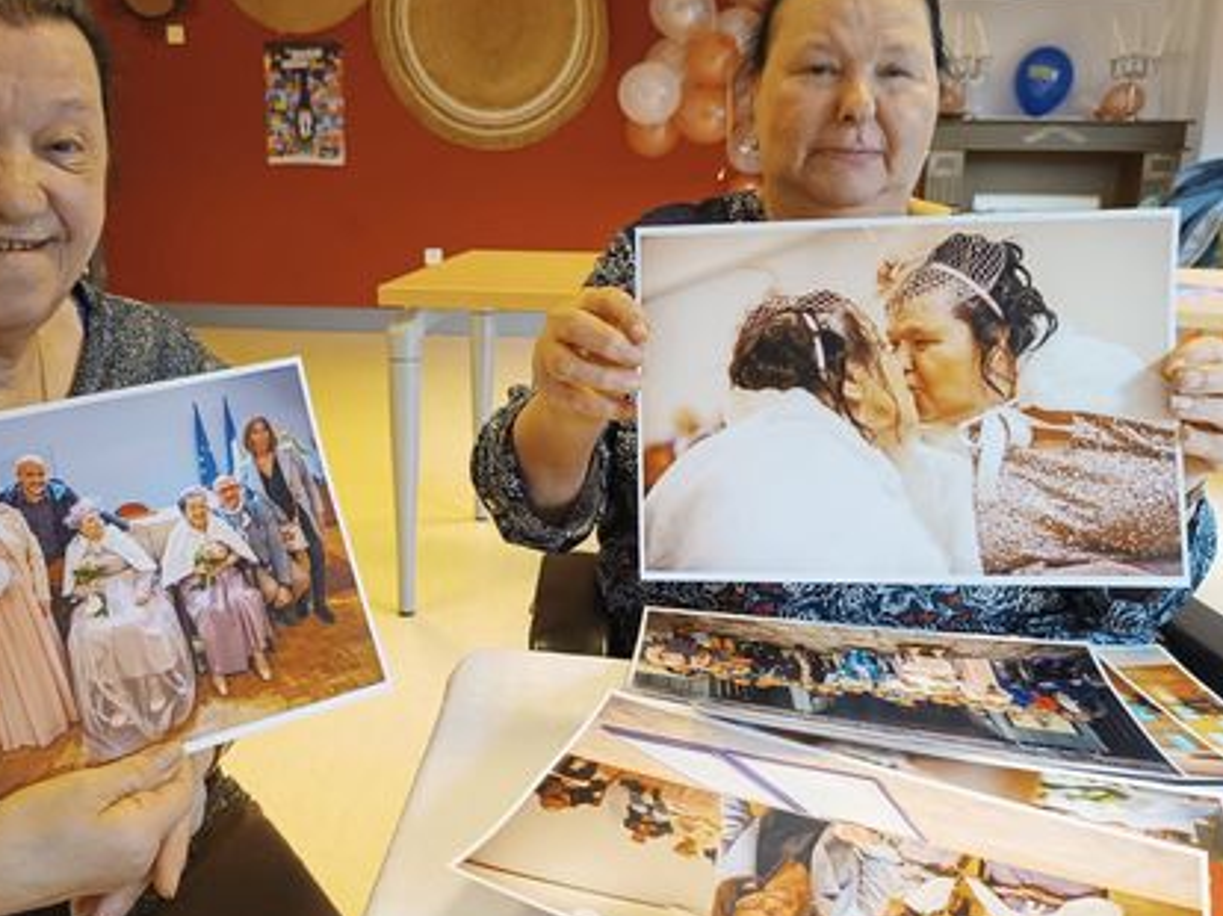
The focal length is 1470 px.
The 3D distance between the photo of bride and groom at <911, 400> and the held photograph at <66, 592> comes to 22 inches.
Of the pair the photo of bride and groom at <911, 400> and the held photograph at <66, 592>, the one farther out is the photo of bride and groom.
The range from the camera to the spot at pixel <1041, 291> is 39 inches.
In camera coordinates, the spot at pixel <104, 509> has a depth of 32 inches.
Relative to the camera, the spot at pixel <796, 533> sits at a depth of 39 inches.
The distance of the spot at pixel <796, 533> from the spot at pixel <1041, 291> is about 9 inches.
